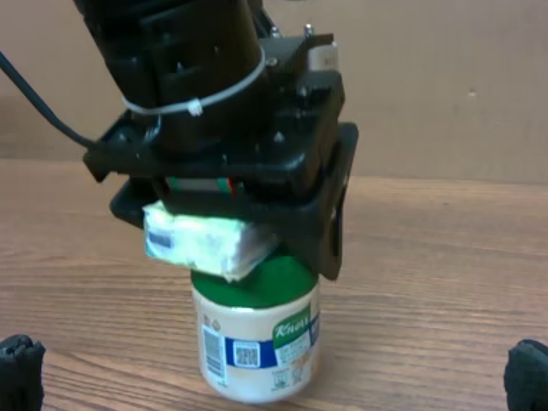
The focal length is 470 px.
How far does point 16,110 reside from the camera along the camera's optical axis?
2.613 feet

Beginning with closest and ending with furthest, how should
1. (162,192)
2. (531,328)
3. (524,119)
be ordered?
(162,192), (531,328), (524,119)

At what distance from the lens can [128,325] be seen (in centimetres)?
39.8

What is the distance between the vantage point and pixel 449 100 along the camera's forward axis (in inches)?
21.95

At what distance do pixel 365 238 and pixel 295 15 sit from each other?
0.29 m

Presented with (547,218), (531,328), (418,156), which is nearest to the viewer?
(531,328)

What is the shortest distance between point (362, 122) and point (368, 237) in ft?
0.60

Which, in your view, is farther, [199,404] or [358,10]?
[358,10]

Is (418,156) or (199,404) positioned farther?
(418,156)

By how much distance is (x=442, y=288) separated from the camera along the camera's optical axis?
40.6 centimetres

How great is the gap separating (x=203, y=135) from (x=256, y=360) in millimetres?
114

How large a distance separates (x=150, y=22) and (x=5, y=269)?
0.45 m

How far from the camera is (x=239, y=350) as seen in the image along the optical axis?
0.728 feet

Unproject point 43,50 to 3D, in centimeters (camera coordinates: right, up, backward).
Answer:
(-36.1, 24.3, -72.5)

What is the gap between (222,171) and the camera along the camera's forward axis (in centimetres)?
17.0

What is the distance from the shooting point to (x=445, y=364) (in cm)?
33.0

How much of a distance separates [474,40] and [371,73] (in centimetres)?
12.3

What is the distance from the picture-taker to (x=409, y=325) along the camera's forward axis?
36.8cm

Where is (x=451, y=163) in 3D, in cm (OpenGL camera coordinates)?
(23.0, 5.4, -59.3)

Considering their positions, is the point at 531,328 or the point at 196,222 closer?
the point at 196,222

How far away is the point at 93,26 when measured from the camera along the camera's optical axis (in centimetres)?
14.9

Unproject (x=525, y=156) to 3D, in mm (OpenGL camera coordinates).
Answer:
(310, 60, -559)

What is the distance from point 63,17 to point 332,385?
64.8 centimetres
